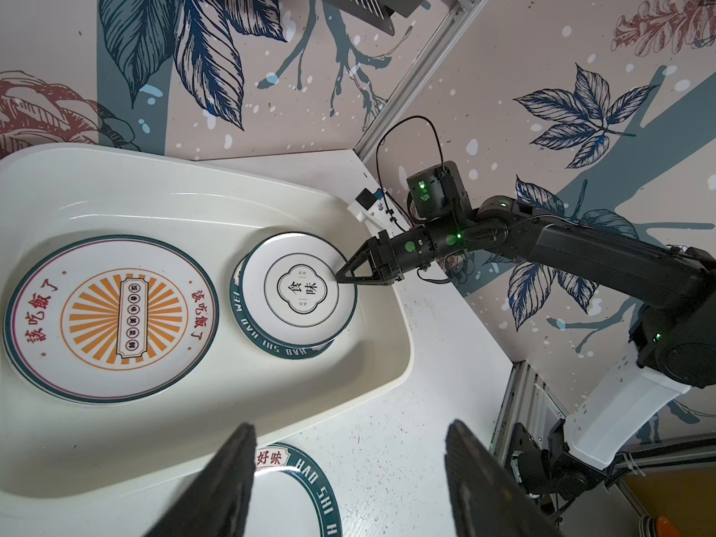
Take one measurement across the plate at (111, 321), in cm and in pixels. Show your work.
Physical size ≈ 17.4 cm
Edges: (110, 235), (110, 402)
Size in the image = 402 - 235 = 167 px
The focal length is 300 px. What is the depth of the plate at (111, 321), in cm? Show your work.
Depth = focal length × physical size / size in the image = 300 × 17.4 / 167 = 31.3 cm
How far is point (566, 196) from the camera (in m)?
0.655
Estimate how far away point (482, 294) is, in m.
0.842
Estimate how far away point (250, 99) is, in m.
0.526
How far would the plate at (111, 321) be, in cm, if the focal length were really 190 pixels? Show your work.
Depth = focal length × physical size / size in the image = 190 × 17.4 / 167 = 19.8 cm
